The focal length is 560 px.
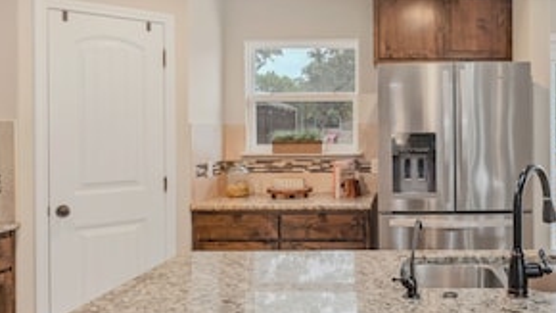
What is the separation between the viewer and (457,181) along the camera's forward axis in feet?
11.0

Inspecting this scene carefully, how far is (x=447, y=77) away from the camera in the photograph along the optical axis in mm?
3378

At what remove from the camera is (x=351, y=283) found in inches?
64.4

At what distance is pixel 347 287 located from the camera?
159 centimetres

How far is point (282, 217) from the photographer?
369cm

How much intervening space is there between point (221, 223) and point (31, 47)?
1451 mm

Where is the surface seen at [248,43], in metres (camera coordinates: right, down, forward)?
(-0.20, -0.87, 4.50)

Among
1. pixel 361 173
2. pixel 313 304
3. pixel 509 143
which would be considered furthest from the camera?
pixel 361 173

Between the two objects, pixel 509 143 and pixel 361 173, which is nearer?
pixel 509 143

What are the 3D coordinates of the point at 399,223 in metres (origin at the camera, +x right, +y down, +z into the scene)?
(0.77, 0.42, 3.45)

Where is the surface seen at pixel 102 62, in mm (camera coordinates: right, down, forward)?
(-970, -543, 3548)

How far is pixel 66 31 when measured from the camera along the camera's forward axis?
346 cm

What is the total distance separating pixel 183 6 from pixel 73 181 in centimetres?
124

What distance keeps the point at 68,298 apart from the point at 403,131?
7.01ft

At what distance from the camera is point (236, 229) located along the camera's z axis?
3768mm

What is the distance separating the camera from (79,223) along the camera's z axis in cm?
348

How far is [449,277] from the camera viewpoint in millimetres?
1871

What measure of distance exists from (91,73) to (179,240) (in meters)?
1.13

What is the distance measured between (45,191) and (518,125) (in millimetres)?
2741

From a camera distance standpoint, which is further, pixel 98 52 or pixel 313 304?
pixel 98 52

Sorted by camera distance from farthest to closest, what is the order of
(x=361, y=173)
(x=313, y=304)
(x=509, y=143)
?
(x=361, y=173) → (x=509, y=143) → (x=313, y=304)

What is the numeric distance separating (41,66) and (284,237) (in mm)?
1669
